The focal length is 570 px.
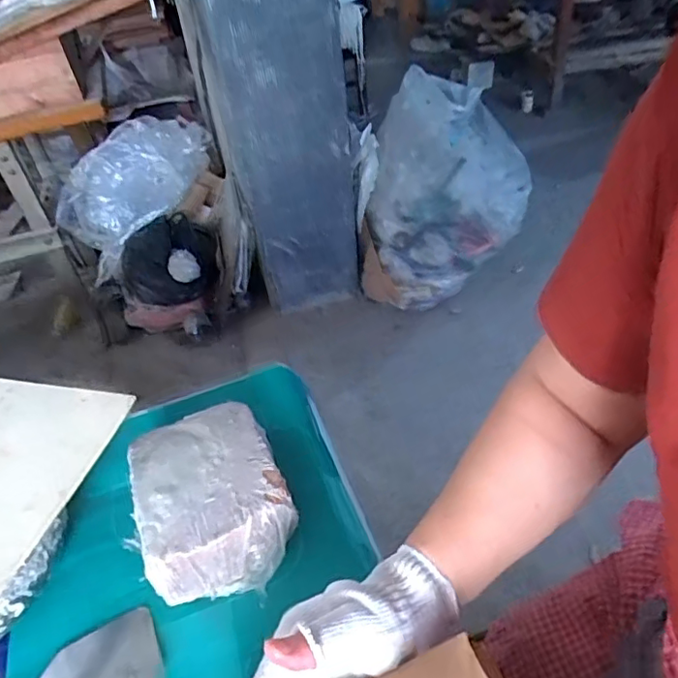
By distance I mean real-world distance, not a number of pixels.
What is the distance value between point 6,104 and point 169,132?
2.212ft

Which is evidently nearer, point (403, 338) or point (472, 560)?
point (472, 560)

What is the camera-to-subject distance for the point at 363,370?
150.8cm

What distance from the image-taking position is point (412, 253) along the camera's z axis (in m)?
1.505

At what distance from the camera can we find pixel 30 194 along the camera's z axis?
1.645 m

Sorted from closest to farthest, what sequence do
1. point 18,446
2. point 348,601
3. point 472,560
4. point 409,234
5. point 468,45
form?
point 348,601
point 472,560
point 18,446
point 409,234
point 468,45

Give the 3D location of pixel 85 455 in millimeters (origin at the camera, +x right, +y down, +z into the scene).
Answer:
(-209, 96, 468)

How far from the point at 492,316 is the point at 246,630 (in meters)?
1.349

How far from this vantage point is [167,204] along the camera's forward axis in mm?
1916

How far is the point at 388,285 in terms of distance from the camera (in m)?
1.664

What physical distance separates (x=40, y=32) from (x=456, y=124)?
1017mm

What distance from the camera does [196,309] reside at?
1758mm

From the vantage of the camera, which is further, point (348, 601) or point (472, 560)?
point (472, 560)

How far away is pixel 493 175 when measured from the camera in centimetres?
152.0

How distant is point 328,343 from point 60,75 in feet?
3.001

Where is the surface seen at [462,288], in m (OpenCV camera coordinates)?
(0.367, -0.151, 1.687)

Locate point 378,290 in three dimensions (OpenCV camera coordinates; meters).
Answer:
(0.116, -0.144, 1.675)

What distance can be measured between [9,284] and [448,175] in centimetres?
157.9

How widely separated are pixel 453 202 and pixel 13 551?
129.1 centimetres

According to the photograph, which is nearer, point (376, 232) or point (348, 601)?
point (348, 601)

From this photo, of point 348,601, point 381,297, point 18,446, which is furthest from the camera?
point 381,297

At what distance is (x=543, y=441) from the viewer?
0.391 meters

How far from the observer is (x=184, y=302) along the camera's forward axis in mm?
1760
